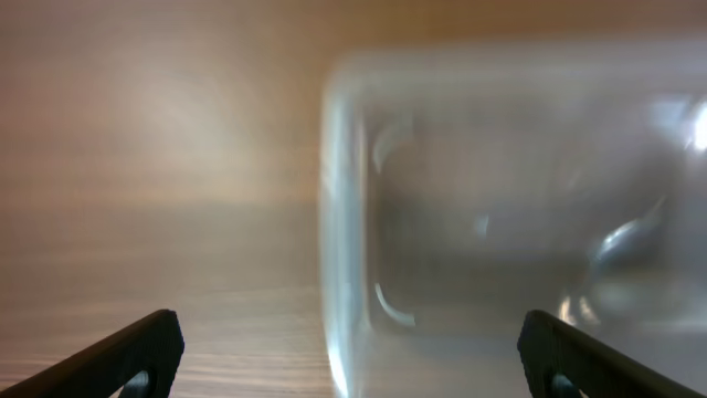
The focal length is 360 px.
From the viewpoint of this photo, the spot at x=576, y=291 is 10.2 inches away.
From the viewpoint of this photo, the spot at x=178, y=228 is 10.7 inches away.
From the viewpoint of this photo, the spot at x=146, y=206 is 10.7 inches away.
